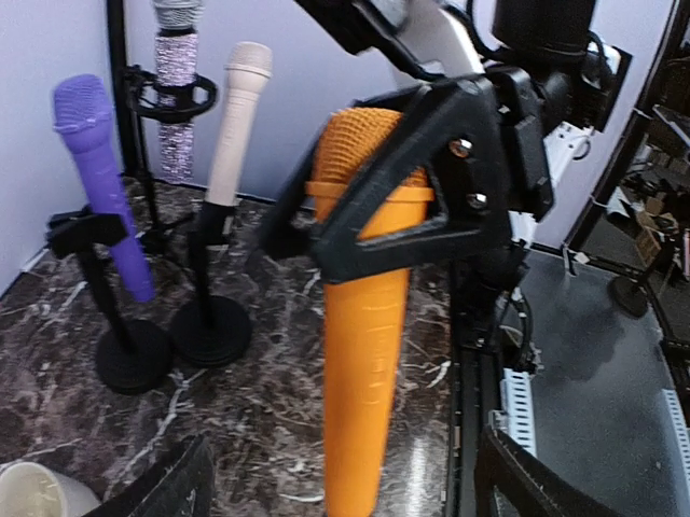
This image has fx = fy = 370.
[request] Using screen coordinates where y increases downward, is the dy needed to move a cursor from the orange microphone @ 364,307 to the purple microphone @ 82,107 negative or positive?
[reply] negative
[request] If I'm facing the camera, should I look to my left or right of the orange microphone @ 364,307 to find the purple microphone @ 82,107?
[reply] right
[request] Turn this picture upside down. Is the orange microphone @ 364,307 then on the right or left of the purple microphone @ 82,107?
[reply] left
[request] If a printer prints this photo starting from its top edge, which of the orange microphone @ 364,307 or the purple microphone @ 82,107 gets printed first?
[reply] the purple microphone
